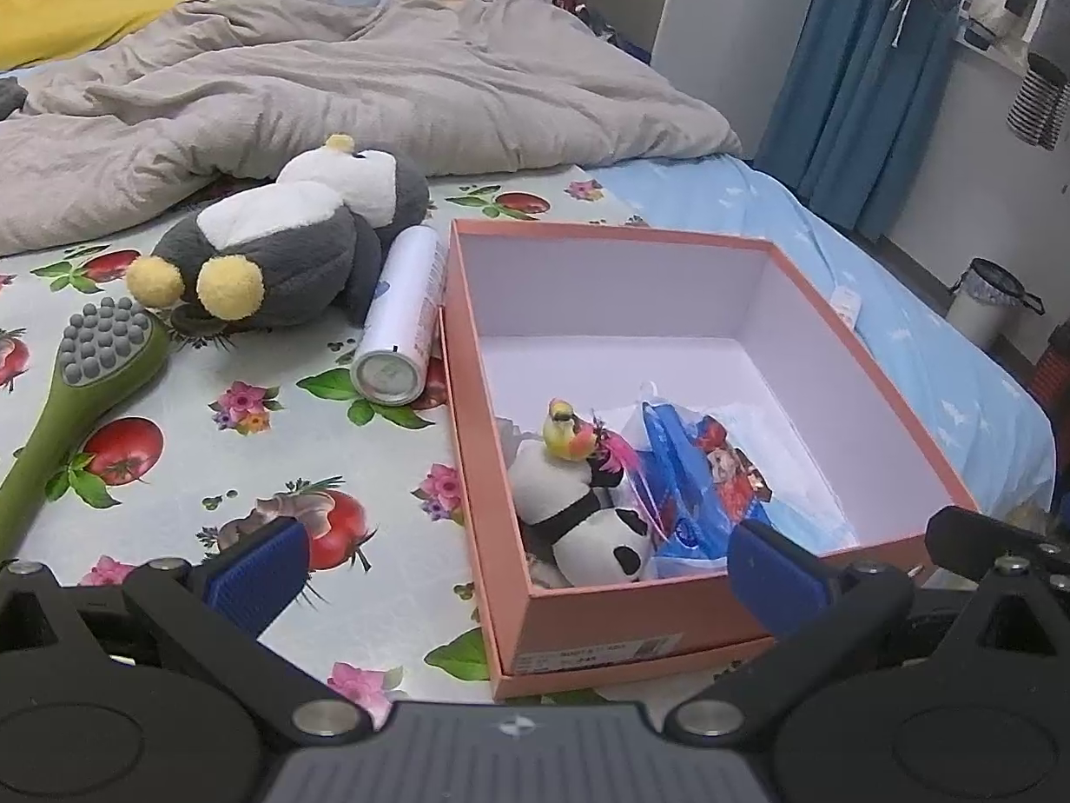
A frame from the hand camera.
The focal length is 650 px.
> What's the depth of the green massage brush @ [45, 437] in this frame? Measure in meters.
Looks like 0.389 meters.
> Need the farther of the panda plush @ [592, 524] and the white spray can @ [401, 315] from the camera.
The white spray can, by depth.
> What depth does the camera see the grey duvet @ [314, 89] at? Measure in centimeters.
76.4 centimeters, roughly.
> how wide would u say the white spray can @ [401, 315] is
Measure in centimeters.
My estimate is 5.6 centimeters.
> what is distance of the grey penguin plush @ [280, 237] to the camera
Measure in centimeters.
48.1 centimeters or so.
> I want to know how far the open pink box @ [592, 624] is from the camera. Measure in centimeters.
Somewhere near 29.2 centimeters.
